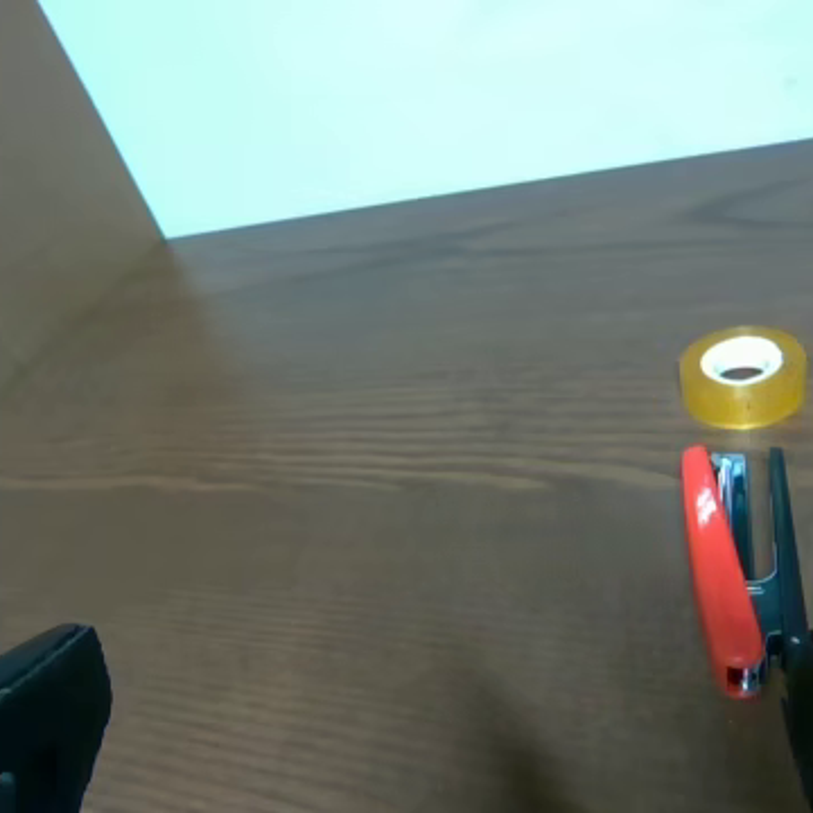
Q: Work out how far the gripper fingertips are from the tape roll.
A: approximately 0.291 m
